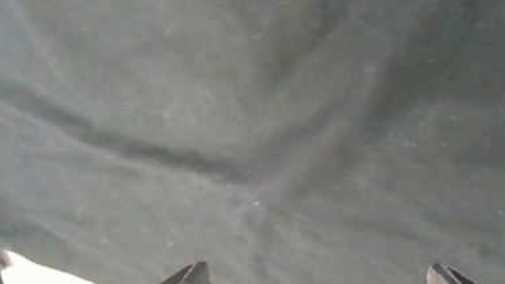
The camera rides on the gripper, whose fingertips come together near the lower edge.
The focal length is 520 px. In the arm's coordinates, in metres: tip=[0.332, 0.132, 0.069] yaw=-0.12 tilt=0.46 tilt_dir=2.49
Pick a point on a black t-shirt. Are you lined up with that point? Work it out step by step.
Black t-shirt: pixel (321, 90)
Spot straight below the gripper: (382, 166)
Offset right in the picture ≈ -0.023 m
Offset up in the picture ≈ 0.026 m
Picture right, in the arm's axes = (cos(yaw), sin(yaw)) = (cos(-0.12), sin(-0.12)) = (0.993, -0.120)
Picture up, in the arm's axes = (-sin(yaw), cos(yaw)) = (0.120, 0.993)
Move = offset right × picture right + offset up × picture up = -0.023 × (0.993, -0.120) + 0.026 × (0.120, 0.993) = (-0.020, 0.029) m
Goal = tip + move = (0.332, 0.132) + (-0.020, 0.029) = (0.312, 0.161) m
Distance to move = √((-0.020)² + 0.029²) = 0.035 m
Lined up (within 0.02 m)? 0.035 ≥ 0.02, so no
